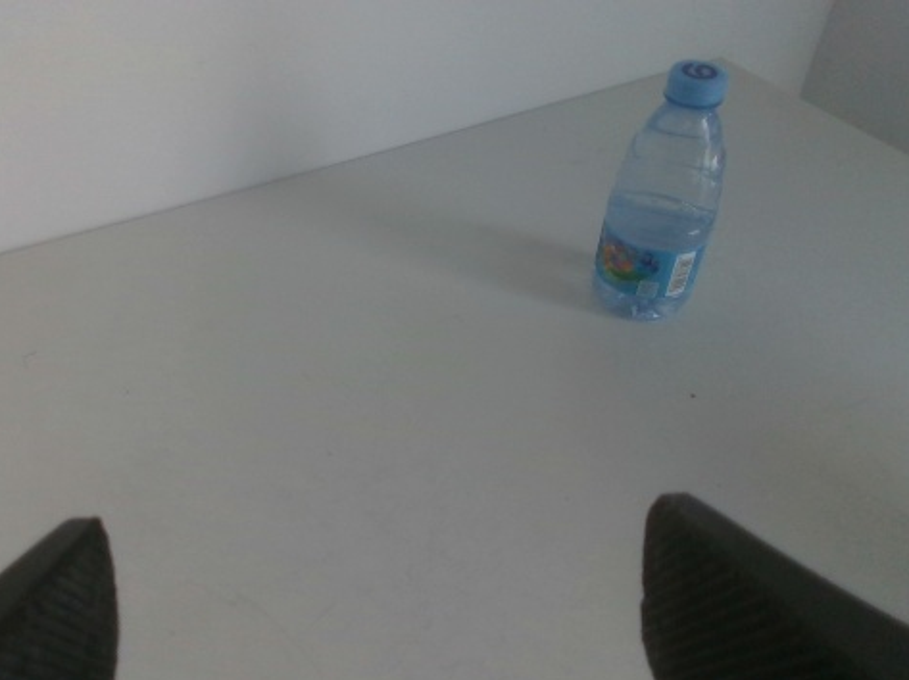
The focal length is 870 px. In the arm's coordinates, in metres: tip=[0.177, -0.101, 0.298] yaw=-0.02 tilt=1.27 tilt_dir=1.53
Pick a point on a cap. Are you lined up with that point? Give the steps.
Cap: pixel (698, 77)
Going straight down, the gripper lands: below the image
Error right in the image ≈ 0.186 m
Error up in the image ≈ 0.374 m
Image right, in the arm's axes = (cos(yaw), sin(yaw)) = (cos(-0.02), sin(-0.02)) = (1.000, -0.020)
Image up, in the arm's axes = (-sin(yaw), cos(yaw)) = (0.020, 1.000)
Move = error right * image right + error up * image up = 0.186 * (1.000, -0.020) + 0.374 * (0.020, 1.000) = (0.193, 0.370) m
New position = tip + move = (0.177, -0.101) + (0.193, 0.370) = (0.370, 0.269) m
Length of the move = sqrt(0.193^2 + 0.370^2) = 0.417 m
Lined up (within 0.02 m)? 0.417 >= 0.02, so no
